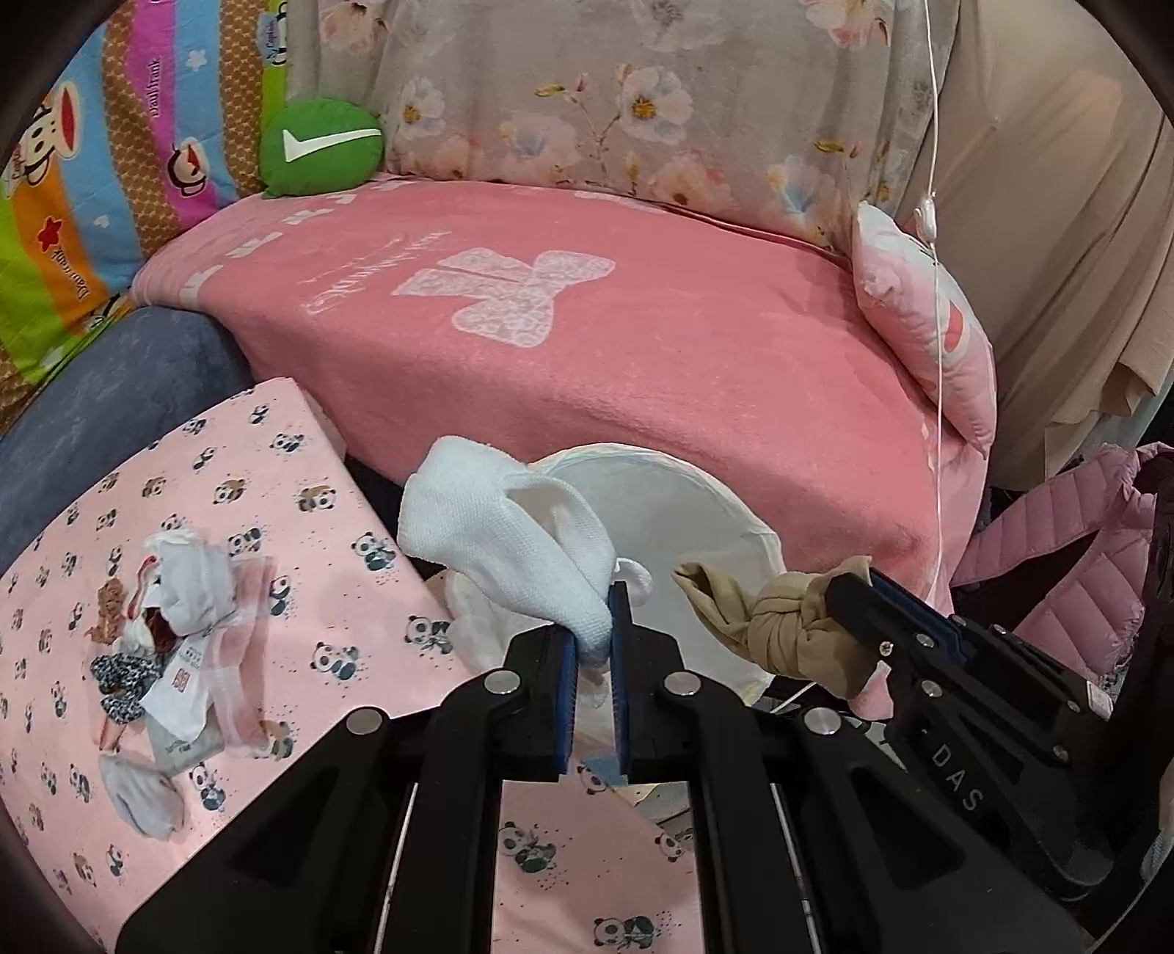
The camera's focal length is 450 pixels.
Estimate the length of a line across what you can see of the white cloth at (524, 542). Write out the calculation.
True span ~ 3.4 cm
Opposite edges: (489, 599), (562, 481)
Span in the image = sqrt((562 - 489)**2 + (599 - 481)**2) = 139 px
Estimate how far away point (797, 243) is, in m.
0.774
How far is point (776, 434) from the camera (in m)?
0.397
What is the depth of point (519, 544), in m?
0.099
